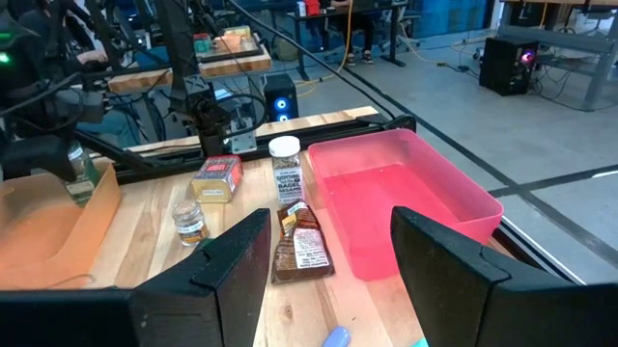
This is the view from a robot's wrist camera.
Q: Measure how far point (98, 164) and the pink tray @ (396, 198) are from each other.
1. 13 centimeters 2. 54 centimeters 3. 26 centimeters
A: 2
Q: For my depth test, please say which of point (471, 329) and the pink tray @ (396, 198) is the farther object.
1. point (471, 329) 2. the pink tray @ (396, 198)
A: 2
Q: How far from the camera would you say point (98, 164) is?
1. 123 centimeters 2. 58 centimeters
A: 2
Q: So how far is point (518, 62) from point (482, 20)?
1. 137 centimeters 2. 84 centimeters 3. 225 centimeters
A: 3
Q: Is point (215, 120) at a shallower depth than point (39, 133)?
1. No 2. Yes
A: 1
Q: Which one is closer to the lens, point (518, 62) or point (482, 20), in this image?
1. point (482, 20) 2. point (518, 62)
A: 2
Q: I want to know how far point (591, 135) is from the camera.
1. 265 centimeters 2. 124 centimeters
A: 1
